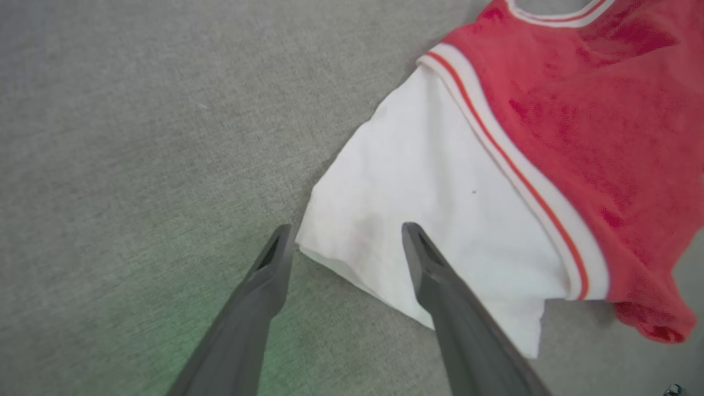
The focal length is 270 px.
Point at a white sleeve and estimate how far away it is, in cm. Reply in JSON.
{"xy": [414, 172], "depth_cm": 13.2}
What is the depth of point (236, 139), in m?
0.12
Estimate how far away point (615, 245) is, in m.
0.12
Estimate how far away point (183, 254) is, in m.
0.11
